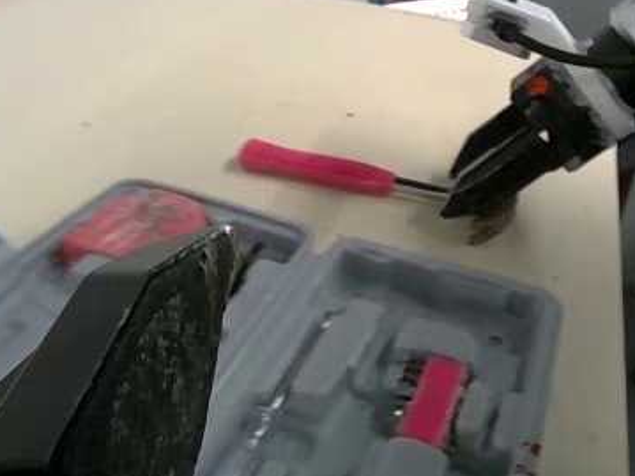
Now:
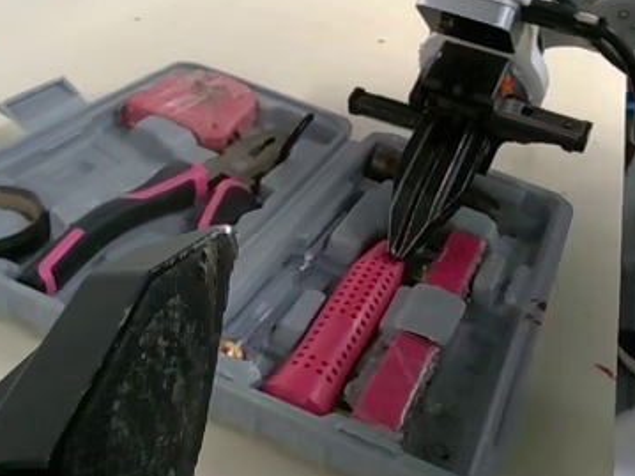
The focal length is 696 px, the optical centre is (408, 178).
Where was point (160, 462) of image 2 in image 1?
on the gripper
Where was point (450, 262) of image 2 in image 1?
[427, 402]
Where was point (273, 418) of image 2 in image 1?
out of view
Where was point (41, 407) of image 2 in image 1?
on the gripper
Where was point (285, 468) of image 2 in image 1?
out of view
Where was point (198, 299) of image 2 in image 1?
on the gripper
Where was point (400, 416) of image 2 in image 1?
out of view
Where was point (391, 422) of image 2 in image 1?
out of view
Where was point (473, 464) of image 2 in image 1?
out of view
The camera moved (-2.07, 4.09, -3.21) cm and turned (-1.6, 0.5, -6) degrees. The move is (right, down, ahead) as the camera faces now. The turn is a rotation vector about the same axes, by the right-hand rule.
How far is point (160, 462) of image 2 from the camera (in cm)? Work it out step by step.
Same point in image 1: it moves with the camera, so can't triangulate
Depth by eye ≈ 7.3 cm
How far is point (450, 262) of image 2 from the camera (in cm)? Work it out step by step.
Same point in image 1: (427, 402)
Lens distortion: small
With the camera's turn undone = (427, 402) rotated by (1.6, -0.5, 6) degrees = (398, 381)
Disparity in y = 381 - 262 = 119 px
Pixels from centre = 381 - 178 = 203 px
Depth = (focal length · move down - pixels from centre · move ahead) / disparity = (696 · 4.09 - 203 · (-3.21)) / 119 = (2846.64 - (-651.63)) / 119 = 3498.27 / 119 = 29.4 cm
